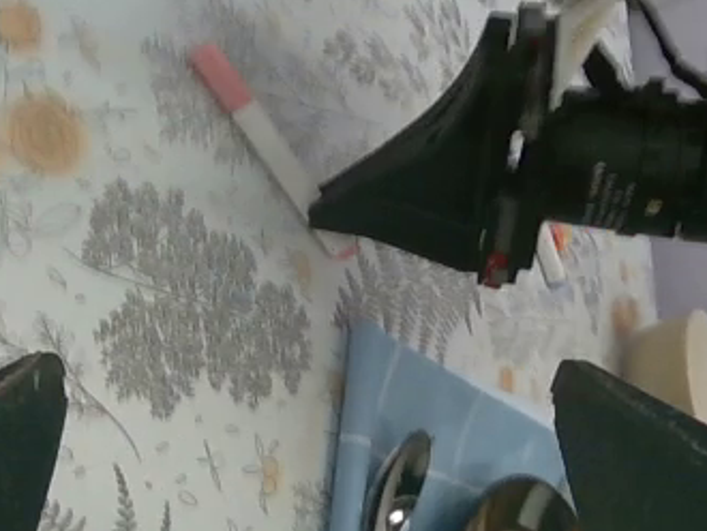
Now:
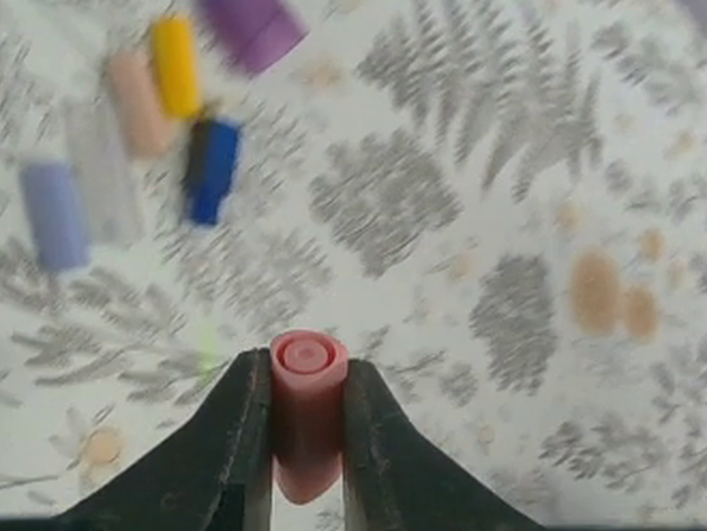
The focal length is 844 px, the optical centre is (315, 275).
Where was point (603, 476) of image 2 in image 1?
[379, 85]
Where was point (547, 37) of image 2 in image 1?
out of view
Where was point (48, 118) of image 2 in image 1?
out of view
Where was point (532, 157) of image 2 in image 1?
out of view
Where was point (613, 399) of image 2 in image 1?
[377, 24]
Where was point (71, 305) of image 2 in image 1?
out of view
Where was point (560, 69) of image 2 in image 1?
out of view
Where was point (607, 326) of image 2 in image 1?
out of view
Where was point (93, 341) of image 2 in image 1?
out of view
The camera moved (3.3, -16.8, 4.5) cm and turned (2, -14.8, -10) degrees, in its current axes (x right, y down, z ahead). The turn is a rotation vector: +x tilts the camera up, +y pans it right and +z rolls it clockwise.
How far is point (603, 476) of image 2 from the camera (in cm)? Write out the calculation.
Same point in image 1: (379, 85)
Lens distortion: small
Without the rotation = (379, 85) rotated by (-2, 14.8, 10) degrees = (638, 140)
Parallax in y = 140 − 476 = -336 px
Pixels from centre = 140 − 275 = -135 px
Depth = (focal length × move down − pixels from centre × move ahead) / parallax = (844 × (-16.8) − (-135) × 4.5) / (-336) = (-14179.2 − (-607.5)) / (-336) = -13571.7 / (-336) = 40.4 cm
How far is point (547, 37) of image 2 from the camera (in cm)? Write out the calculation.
Same point in image 1: out of view, so can't triangulate
Depth by eye ≈ 38.9 cm
